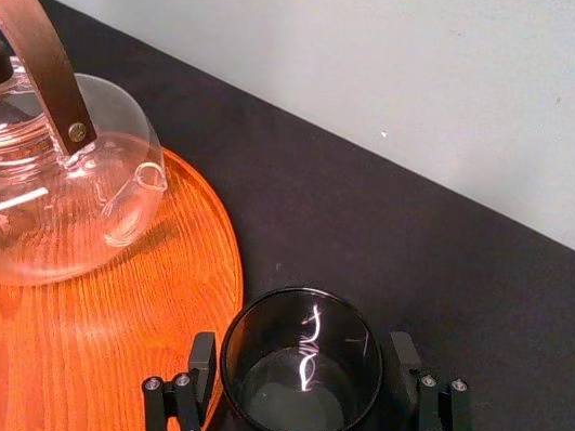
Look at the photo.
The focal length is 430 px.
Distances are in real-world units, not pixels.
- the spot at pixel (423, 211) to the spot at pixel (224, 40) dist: 25 centimeters
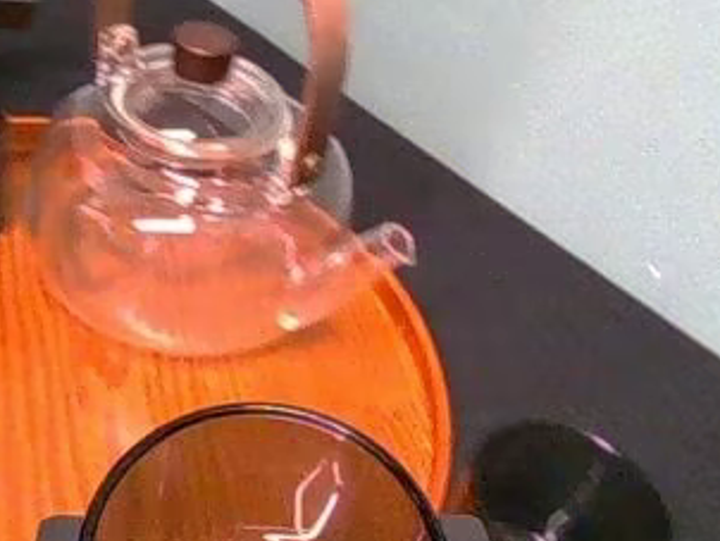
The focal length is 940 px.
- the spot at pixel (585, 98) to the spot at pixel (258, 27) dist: 27 centimeters
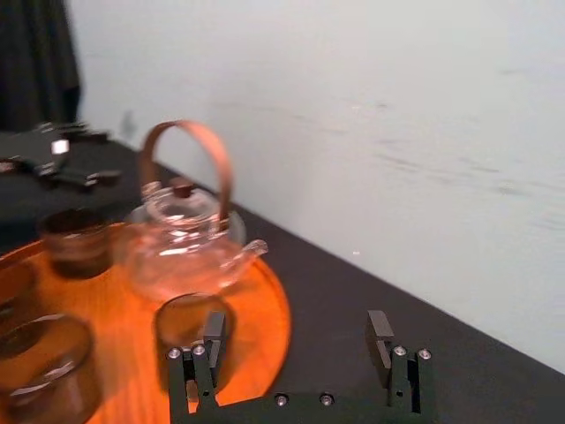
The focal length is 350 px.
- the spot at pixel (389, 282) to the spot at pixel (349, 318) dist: 12 centimeters
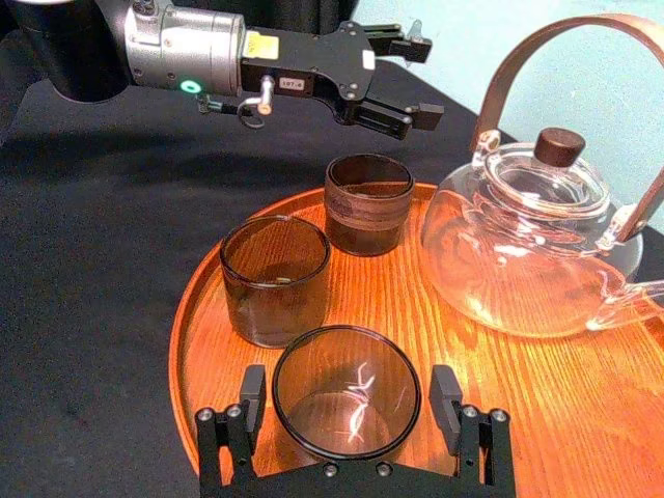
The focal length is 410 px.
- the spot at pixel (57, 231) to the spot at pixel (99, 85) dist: 13 centimeters
